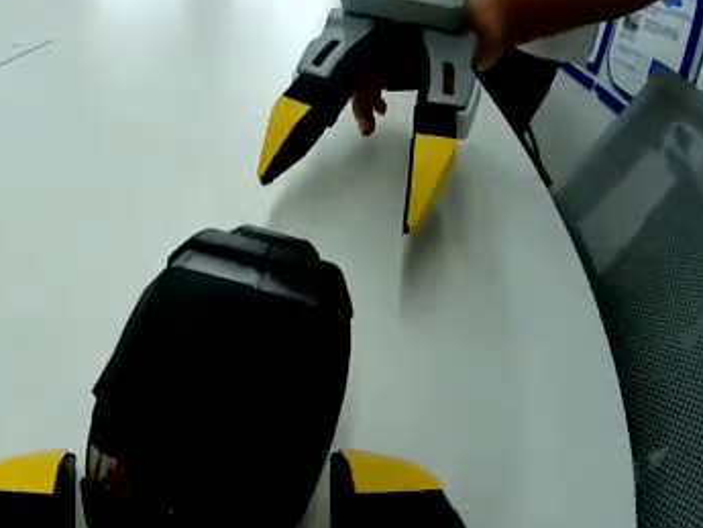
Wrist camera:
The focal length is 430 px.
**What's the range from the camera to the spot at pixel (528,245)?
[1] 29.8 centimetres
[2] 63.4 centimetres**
1

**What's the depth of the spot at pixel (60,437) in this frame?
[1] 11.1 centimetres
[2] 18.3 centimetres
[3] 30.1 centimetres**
1

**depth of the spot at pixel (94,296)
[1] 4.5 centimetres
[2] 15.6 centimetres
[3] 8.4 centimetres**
2

